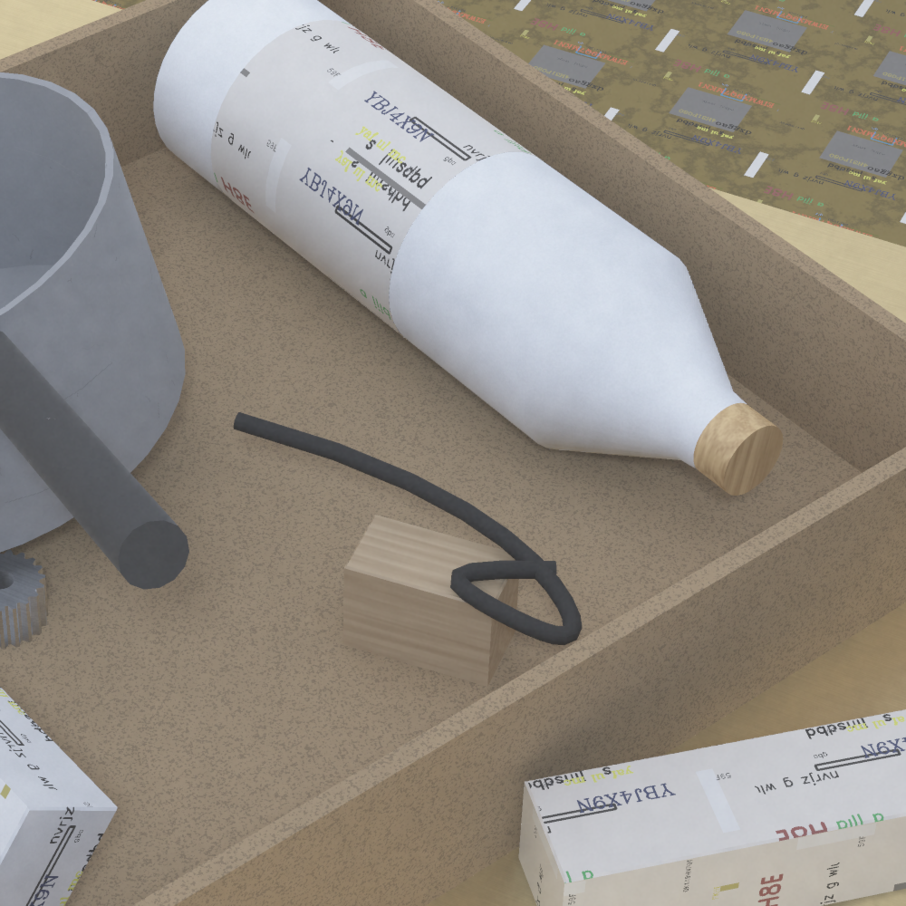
[request] Where along the depth axis is point (274, 898), counting from the camera?
[reply] 0.898 metres
[request] Where along the depth axis is point (101, 309), counting from the camera?
[reply] 1.017 metres
[request] Where along the depth axis is the bottle at (457, 237), counting from the camera?
[reply] 1.100 metres
[request] Where along the depth axis is point (182, 300), counting from the camera?
[reply] 1.189 metres
[request] Where along the depth axis is the block at (422, 602), counting from the camera?
[reply] 1.016 metres
[request] Where along the depth axis is point (106, 786), counting from the camera?
[reply] 0.992 metres
[request] Tell me: point (345, 774) or point (395, 85), which is nearer the camera?
[reply] point (345, 774)
[request] How far is point (533, 86) from where the picture was taken?
[reply] 1.188 metres
